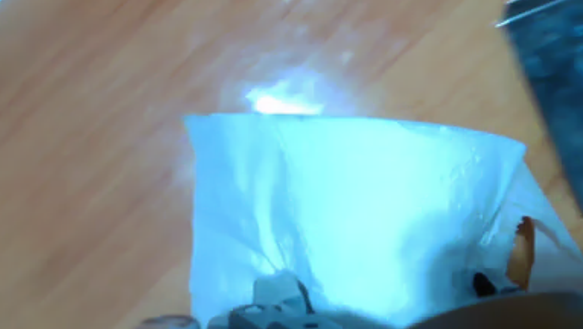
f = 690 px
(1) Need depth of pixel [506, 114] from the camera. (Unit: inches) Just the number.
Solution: 12.8
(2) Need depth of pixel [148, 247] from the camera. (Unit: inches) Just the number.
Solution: 13.3
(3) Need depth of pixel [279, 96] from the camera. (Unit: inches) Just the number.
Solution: 13.2
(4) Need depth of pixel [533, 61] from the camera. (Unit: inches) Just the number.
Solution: 12.7
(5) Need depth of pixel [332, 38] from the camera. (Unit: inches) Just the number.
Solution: 13.1
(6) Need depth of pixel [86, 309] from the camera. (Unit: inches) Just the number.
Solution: 13.4
